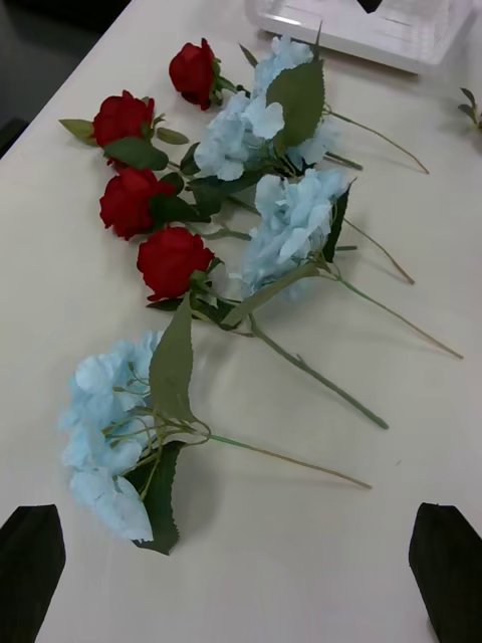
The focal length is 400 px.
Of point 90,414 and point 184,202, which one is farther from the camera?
point 184,202

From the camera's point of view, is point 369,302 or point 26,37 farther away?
point 26,37

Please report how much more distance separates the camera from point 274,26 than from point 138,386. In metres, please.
0.320

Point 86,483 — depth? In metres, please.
0.292

